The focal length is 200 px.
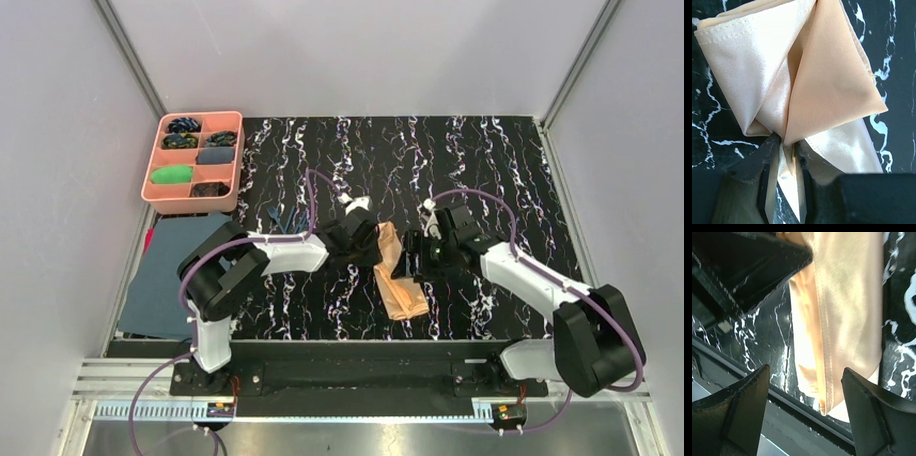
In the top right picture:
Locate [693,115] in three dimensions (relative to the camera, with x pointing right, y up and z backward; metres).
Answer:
(-0.069, -0.002, -0.118)

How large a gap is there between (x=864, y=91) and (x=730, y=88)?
78 millimetres

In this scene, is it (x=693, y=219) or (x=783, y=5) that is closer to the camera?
(x=693, y=219)

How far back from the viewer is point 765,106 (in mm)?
126

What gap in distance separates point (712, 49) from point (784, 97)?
0.174ft

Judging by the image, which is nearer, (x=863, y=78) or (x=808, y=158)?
(x=808, y=158)

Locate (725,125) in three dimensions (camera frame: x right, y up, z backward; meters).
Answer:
(-0.053, -0.009, -0.130)

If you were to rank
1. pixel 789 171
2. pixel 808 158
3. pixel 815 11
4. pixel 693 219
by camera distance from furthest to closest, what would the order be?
pixel 789 171 → pixel 815 11 → pixel 808 158 → pixel 693 219

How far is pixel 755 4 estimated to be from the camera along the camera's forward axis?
10.9 centimetres

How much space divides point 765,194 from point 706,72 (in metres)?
0.085

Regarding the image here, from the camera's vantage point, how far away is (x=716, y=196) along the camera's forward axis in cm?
3.2

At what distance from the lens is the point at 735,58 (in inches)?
4.11

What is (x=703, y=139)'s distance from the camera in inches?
4.91

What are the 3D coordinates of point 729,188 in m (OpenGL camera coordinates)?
(-0.015, -0.015, -0.038)

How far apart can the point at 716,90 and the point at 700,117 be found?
2.0cm

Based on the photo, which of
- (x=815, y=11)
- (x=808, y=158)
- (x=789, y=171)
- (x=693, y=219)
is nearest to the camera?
(x=693, y=219)

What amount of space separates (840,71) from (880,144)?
0.415 feet

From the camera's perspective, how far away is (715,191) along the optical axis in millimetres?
32

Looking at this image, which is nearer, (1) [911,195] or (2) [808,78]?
(1) [911,195]

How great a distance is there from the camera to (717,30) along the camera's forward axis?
0.317ft

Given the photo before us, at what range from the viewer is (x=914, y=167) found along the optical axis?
26.5 centimetres

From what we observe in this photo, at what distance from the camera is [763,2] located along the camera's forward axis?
0.361ft

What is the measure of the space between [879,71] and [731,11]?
0.461ft
